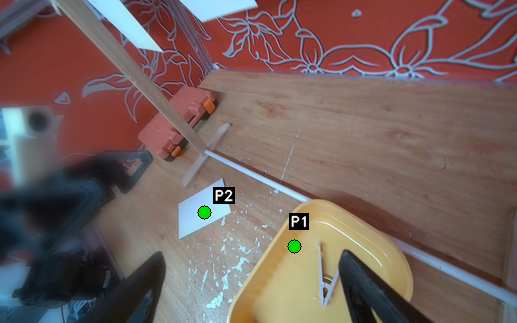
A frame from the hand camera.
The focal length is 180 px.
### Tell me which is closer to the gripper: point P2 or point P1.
point P1

